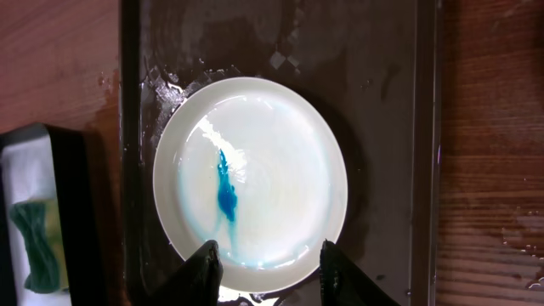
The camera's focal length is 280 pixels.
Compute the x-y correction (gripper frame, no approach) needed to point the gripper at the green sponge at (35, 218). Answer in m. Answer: It's 0.296 metres to the left and 0.147 metres down in the gripper's frame.
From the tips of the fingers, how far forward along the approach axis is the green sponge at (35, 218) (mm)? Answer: 203 millimetres or so.
